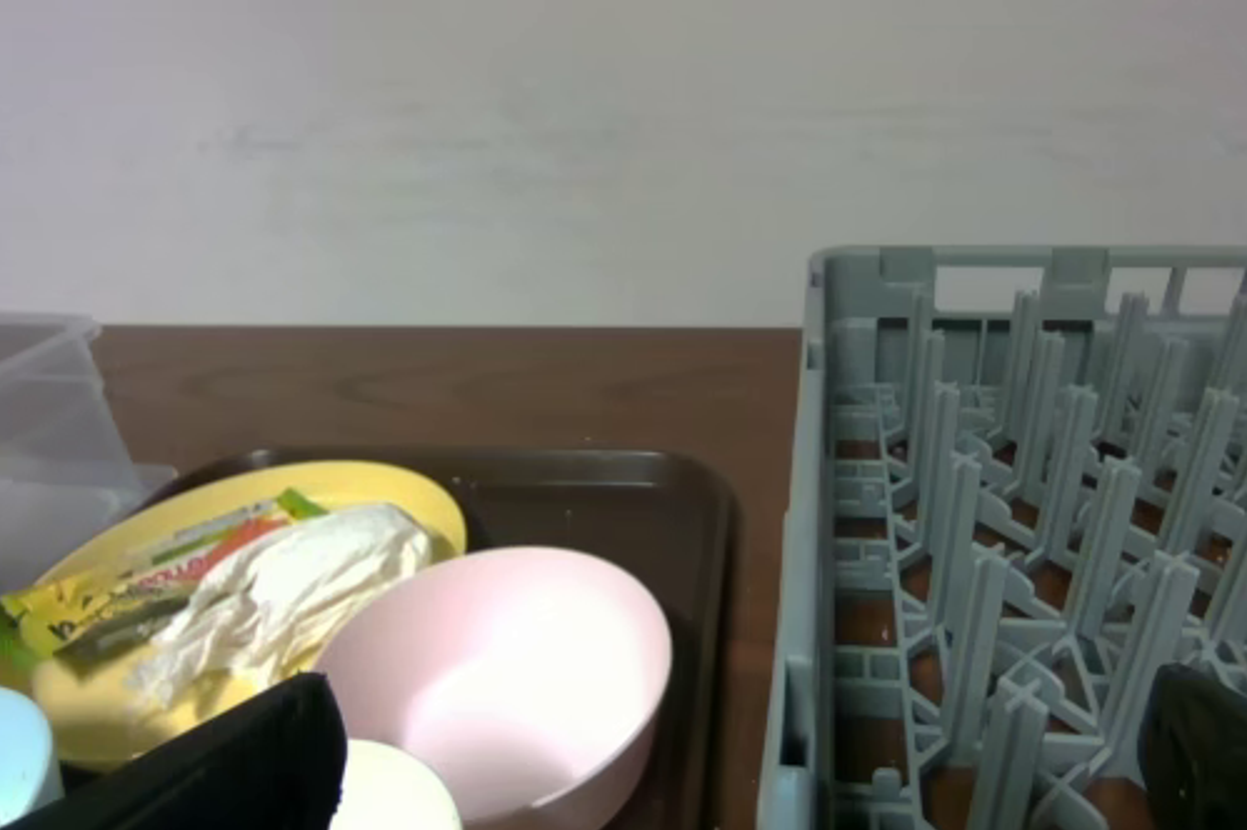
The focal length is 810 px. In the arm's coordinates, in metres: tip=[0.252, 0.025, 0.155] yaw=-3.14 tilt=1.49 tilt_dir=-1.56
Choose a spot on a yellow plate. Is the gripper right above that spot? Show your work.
Yellow plate: pixel (108, 733)
Where the gripper would land: below the image
Gap right in the image: about -0.234 m
Gap up in the image: about 0.135 m
Image right, in the arm's axes = (cos(yaw), sin(yaw)) = (cos(-3.14), sin(-3.14)) = (-1.000, -0.002)
Image up, in the arm's axes = (-sin(yaw), cos(yaw)) = (0.002, -1.000)
Move = gap right * image right + gap up * image up = -0.234 * (-1.000, -0.002) + 0.135 * (0.002, -1.000) = (0.234, -0.135) m
New position = tip + move = (0.252, 0.025) + (0.234, -0.135) = (0.486, -0.110) m
Length of the move = sqrt(0.234^2 + (-0.135)^2) = 0.270 m
Lined up (within 0.02 m)? 0.270 >= 0.02, so no
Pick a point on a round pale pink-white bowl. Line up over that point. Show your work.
Round pale pink-white bowl: pixel (496, 671)
Where the gripper would land: below the image
Gap right in the image: about -0.095 m
Gap up in the image: about 0.155 m
Image right, in the arm's axes = (cos(yaw), sin(yaw)) = (cos(-3.14), sin(-3.14)) = (-1.000, -0.002)
Image up, in the arm's axes = (-sin(yaw), cos(yaw)) = (0.002, -1.000)
Move = gap right * image right + gap up * image up = -0.095 * (-1.000, -0.002) + 0.155 * (0.002, -1.000) = (0.095, -0.155) m
New position = tip + move = (0.252, 0.025) + (0.095, -0.155) = (0.347, -0.130) m
Length of the move = sqrt(0.095^2 + (-0.155)^2) = 0.182 m
Lined up before moving (within 0.02 m)? 0.182 >= 0.02, so no
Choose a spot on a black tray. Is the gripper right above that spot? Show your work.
Black tray: pixel (635, 508)
Where the gripper would land: below the image
Gap right in the image: about -0.057 m
Gap up in the image: about 0.278 m
Image right, in the arm's axes = (cos(yaw), sin(yaw)) = (cos(-3.14), sin(-3.14)) = (-1.000, -0.002)
Image up, in the arm's axes = (-sin(yaw), cos(yaw)) = (0.002, -1.000)
Move = gap right * image right + gap up * image up = -0.057 * (-1.000, -0.002) + 0.278 * (0.002, -1.000) = (0.058, -0.278) m
New position = tip + move = (0.252, 0.025) + (0.058, -0.278) = (0.310, -0.253) m
Length of the move = sqrt(0.058^2 + (-0.278)^2) = 0.284 m
Lined up (within 0.02 m)? 0.284 >= 0.02, so no
